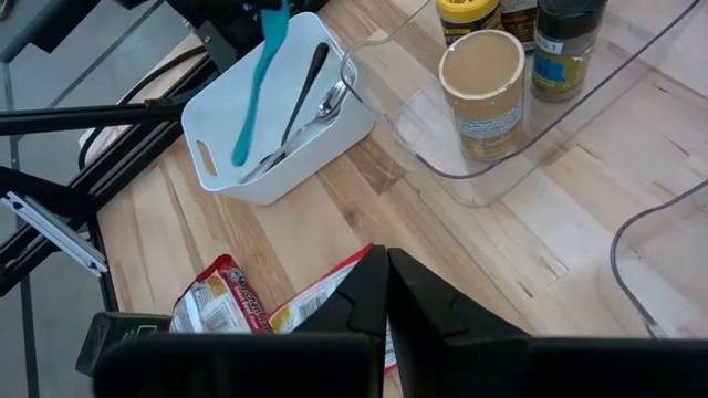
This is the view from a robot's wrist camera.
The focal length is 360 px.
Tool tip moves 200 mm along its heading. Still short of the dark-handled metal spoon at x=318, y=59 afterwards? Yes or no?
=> Yes.
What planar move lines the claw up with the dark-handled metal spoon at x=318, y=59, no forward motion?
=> Translate 54 mm left and 64 mm up.
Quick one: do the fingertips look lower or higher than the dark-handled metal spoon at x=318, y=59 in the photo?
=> The fingertips are lower in the photo.
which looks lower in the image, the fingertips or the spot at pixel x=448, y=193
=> In the image, the fingertips appear lower than the spot at pixel x=448, y=193.
